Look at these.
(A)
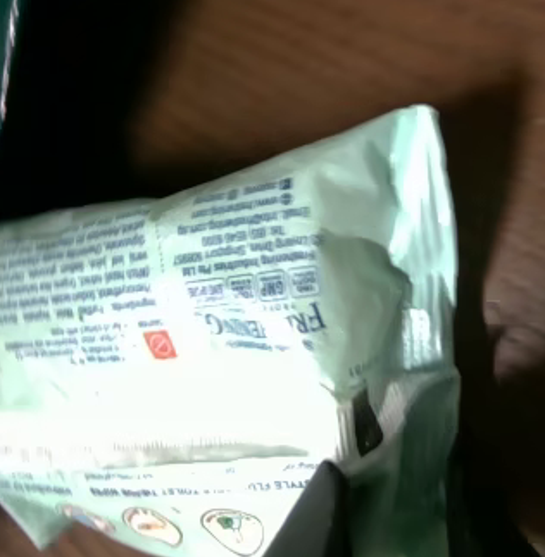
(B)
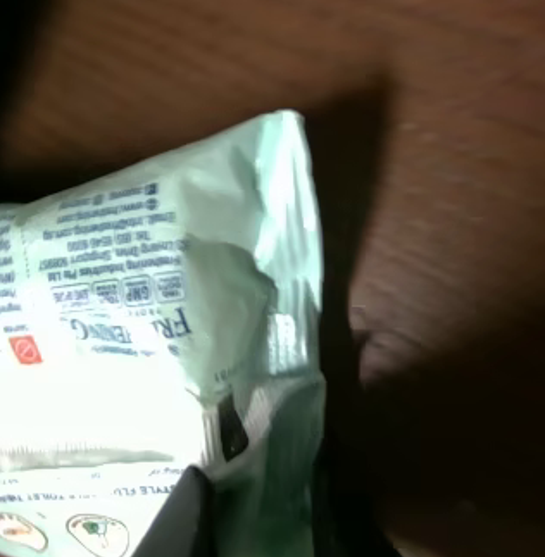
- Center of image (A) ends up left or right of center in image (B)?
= left
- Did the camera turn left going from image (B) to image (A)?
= yes
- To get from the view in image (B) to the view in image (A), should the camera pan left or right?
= left
